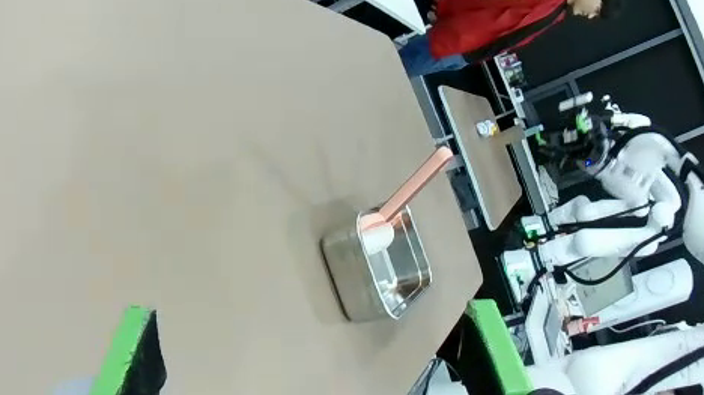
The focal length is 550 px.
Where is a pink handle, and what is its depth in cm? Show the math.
Pixel: (436, 161)
Edge pixels: (382, 218), (449, 149)
Apparent size = √((449 − 382)² + (218 − 149)²) = 96 px
Real size ≈ 11.0 cm
Depth = focal length × real size / apparent size = 550 × 11.0 / 96 = 63.0 cm
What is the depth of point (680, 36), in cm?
329.6
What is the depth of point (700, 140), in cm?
336.2
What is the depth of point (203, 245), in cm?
44.6
